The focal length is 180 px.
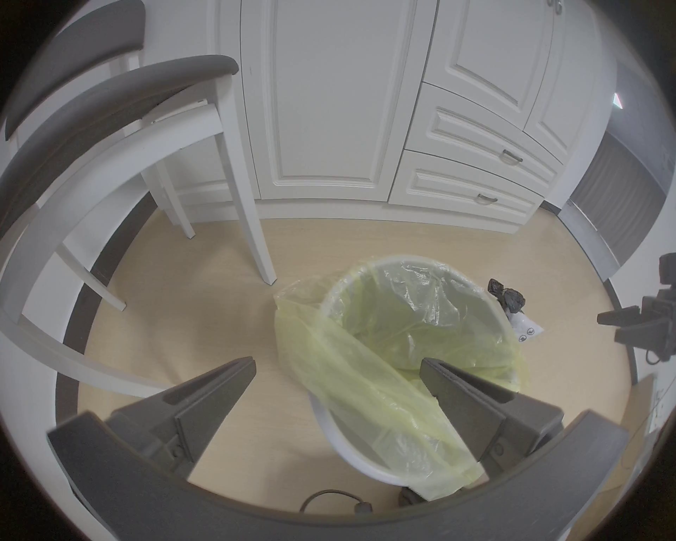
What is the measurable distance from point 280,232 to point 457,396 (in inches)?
22.94

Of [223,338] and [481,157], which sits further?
[481,157]

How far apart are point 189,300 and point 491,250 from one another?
1.071 meters

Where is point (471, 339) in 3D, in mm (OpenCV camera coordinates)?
(165, 84, 185)

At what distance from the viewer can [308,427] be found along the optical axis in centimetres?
27.0

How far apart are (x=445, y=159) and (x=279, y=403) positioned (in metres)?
0.735

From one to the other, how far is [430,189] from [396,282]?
0.479 m

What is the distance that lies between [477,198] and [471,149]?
0.213 meters

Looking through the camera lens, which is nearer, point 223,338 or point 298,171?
point 223,338

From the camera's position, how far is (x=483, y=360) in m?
0.164

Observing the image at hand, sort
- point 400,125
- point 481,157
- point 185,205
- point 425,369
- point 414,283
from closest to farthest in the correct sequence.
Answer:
1. point 425,369
2. point 414,283
3. point 400,125
4. point 481,157
5. point 185,205

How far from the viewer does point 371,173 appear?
0.481 metres

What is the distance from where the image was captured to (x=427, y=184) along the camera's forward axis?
51.0cm

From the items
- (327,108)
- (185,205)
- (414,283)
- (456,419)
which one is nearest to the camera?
(456,419)

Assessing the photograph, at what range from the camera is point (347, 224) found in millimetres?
611

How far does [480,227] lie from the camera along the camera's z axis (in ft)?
2.234

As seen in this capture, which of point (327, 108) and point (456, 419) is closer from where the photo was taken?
point (456, 419)

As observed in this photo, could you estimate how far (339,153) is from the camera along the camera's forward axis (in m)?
0.428

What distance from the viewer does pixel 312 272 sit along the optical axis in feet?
1.575

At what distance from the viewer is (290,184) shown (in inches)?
19.24

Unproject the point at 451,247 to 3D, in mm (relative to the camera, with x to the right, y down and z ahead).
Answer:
(415, -85, 595)

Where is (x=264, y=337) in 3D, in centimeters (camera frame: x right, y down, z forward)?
(-15.8, 14.5, 36.6)

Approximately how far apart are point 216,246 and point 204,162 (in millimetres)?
251
